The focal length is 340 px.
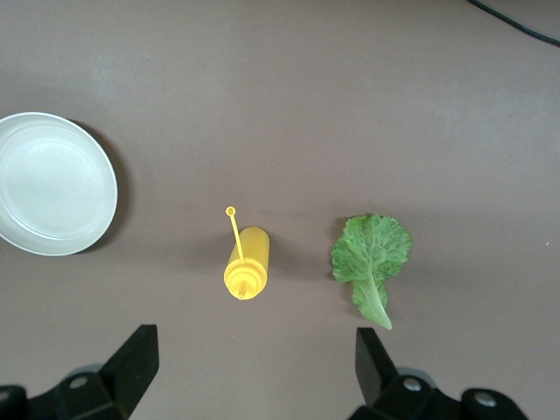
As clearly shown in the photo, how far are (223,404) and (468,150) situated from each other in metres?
0.563

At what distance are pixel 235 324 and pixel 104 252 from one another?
230 mm

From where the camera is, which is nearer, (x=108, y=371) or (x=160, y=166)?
(x=108, y=371)

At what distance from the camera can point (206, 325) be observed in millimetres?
539

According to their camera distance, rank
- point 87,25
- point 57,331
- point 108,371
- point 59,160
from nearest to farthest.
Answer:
point 108,371, point 87,25, point 59,160, point 57,331

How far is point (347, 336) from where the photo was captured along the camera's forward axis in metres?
0.548

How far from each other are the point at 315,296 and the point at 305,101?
0.962ft

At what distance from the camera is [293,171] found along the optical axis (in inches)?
19.20

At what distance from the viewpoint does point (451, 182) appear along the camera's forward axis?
0.494 metres

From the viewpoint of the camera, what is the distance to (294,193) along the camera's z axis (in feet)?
1.624

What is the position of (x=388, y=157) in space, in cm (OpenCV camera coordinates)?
(15.3, -7.8, 48.5)

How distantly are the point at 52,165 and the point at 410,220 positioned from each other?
52.4 centimetres

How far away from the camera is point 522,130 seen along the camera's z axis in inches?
18.85

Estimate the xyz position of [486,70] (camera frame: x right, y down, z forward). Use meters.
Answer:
(0.280, -0.194, 0.460)

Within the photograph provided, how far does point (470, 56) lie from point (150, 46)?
43.1cm

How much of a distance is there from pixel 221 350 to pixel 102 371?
469 millimetres

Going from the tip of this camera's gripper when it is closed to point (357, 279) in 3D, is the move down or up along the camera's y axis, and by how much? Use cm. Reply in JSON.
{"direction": "down", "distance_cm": 4.1}

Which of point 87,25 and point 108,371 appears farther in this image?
point 87,25

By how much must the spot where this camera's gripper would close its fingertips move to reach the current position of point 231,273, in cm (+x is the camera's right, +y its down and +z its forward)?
(-4.4, 0.7, 20.2)

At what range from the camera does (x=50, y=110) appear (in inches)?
18.23

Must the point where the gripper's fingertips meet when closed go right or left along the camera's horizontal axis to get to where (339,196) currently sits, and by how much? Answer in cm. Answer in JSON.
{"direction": "right", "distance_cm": 9.5}

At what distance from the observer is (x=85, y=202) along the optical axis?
0.484m

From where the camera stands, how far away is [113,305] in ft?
1.734

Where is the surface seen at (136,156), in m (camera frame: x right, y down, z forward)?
(-0.208, -0.079, 0.479)

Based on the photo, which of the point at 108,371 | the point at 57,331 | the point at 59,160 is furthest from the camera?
the point at 57,331

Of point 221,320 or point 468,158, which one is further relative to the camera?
point 221,320

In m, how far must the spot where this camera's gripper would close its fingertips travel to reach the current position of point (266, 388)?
0.468
